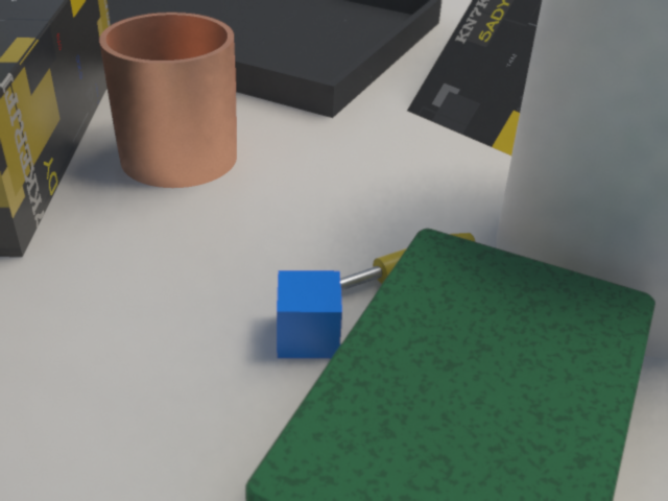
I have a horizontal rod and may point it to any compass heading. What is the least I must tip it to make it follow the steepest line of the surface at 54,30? 90 degrees
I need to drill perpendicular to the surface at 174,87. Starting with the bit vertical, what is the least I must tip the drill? 90 degrees
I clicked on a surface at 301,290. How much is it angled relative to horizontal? 0 degrees
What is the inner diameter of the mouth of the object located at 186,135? 4.3 centimetres
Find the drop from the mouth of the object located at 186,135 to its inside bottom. 4.7 centimetres
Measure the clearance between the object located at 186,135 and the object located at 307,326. 8.0 centimetres
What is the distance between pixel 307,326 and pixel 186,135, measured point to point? 10.1 centimetres
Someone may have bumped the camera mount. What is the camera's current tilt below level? 37 degrees
